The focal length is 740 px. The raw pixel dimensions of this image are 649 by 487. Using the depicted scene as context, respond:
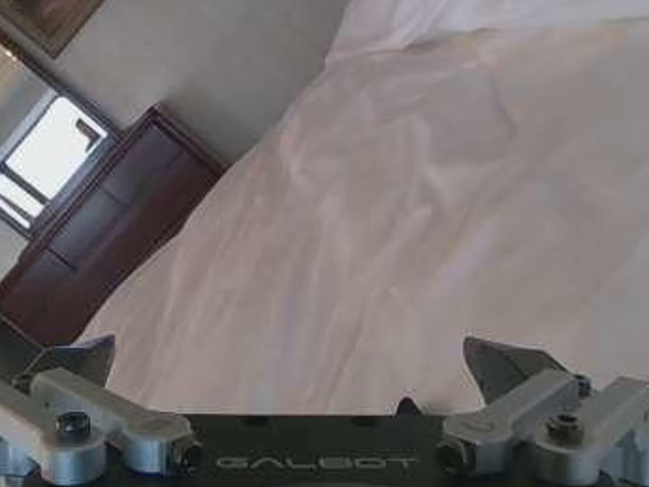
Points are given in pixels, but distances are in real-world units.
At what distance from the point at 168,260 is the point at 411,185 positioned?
0.848 meters

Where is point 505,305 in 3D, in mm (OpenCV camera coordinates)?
(89, 30, 379)

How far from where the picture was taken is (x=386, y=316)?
0.483 m

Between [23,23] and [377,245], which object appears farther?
[23,23]

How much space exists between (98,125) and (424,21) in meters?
2.751

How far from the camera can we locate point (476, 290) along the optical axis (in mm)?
405

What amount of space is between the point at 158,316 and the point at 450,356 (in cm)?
74.4

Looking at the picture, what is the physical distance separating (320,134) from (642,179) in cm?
62.8

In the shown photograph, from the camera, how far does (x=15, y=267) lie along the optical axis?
10.037 ft

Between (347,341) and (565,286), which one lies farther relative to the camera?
(347,341)

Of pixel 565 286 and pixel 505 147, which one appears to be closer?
pixel 565 286

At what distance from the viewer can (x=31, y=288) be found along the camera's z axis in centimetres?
308.8

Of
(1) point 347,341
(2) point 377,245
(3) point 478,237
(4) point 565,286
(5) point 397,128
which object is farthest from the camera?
(5) point 397,128

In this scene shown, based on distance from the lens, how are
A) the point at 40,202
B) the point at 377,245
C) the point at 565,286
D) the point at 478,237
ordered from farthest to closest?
the point at 40,202 → the point at 377,245 → the point at 478,237 → the point at 565,286

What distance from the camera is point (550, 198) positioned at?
40.5 cm

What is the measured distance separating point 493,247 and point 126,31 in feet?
10.663

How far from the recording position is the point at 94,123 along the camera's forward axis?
132.63 inches

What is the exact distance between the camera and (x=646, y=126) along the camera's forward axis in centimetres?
39.0

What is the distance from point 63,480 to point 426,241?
1.410ft

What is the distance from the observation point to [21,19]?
324.2 cm

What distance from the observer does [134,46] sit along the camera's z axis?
3.356 metres

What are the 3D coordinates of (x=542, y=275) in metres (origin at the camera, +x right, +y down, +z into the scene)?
(0.105, 0.015, 0.371)

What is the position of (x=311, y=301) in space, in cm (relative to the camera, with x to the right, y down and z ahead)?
(-1.2, 4.9, 63.6)
